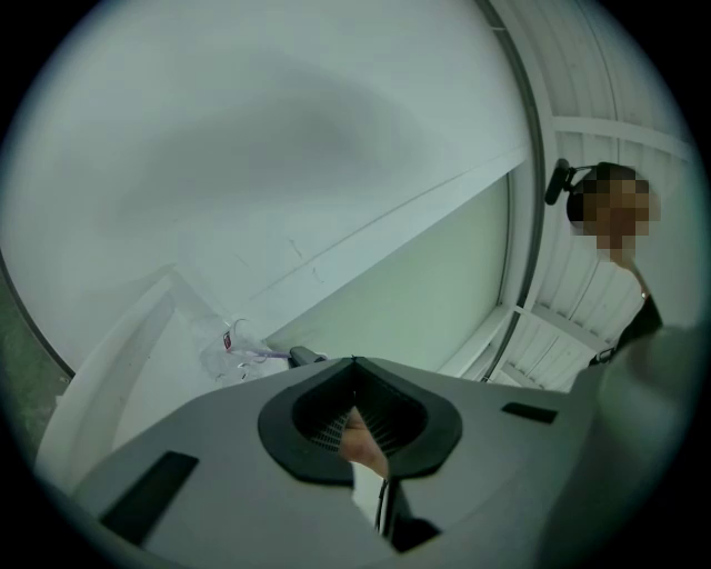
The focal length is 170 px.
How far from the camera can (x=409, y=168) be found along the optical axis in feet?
1.101

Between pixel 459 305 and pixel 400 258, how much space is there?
0.715 metres

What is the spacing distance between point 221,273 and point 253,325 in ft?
0.406

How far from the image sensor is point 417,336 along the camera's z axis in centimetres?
92.9

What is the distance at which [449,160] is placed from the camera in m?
0.376

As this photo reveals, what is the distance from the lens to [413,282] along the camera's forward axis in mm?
736

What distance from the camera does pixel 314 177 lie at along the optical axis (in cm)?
26.5

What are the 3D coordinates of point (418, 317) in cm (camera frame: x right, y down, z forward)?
(34.8, 20.0, 85.6)

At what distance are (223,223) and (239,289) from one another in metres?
0.120

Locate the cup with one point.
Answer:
(226, 347)

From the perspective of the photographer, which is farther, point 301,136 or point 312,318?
point 312,318

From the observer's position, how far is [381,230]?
36.5cm

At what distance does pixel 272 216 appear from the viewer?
260 millimetres

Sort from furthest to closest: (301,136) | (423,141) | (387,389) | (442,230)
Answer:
(442,230), (423,141), (301,136), (387,389)

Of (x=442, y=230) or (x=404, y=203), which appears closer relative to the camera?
(x=404, y=203)

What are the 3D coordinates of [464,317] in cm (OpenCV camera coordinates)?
(88.2, 29.4, 117.0)

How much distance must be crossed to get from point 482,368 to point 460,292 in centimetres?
178.3

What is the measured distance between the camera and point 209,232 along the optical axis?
221 millimetres
